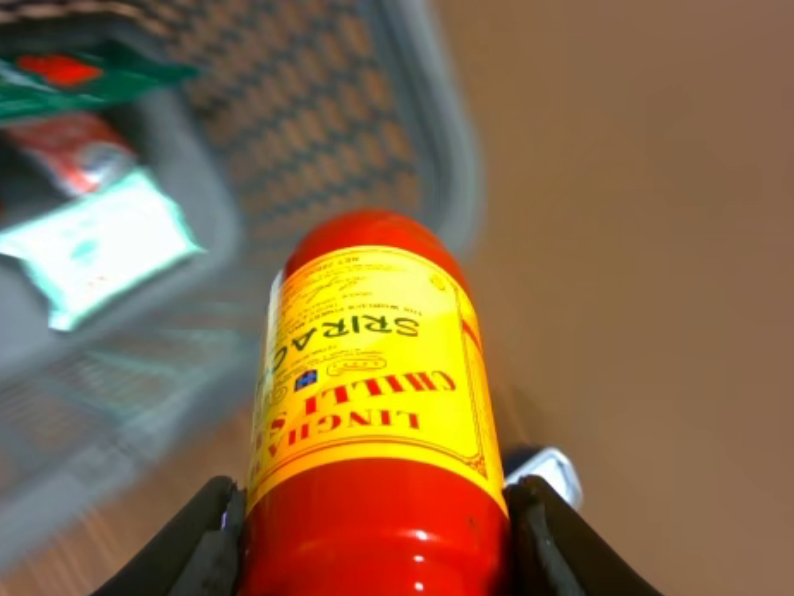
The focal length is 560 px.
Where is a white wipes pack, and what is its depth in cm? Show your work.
Location: (95, 249)
Opposite edges: (69, 205), (122, 293)
Size in the image = √((122 - 69)² + (293 - 205)²) = 103 px
Actual size ≈ 7.4 cm
Depth = focal length · actual size / size in the image = 560 · 7.4 / 103 = 40.2 cm
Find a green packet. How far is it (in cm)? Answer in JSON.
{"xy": [2, 78], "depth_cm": 35.4}
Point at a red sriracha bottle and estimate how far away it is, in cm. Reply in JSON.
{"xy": [370, 413], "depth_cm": 9.0}
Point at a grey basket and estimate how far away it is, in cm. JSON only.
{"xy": [421, 121], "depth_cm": 35.7}
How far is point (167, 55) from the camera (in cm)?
46.8
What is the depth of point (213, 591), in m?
0.08
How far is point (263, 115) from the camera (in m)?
0.44
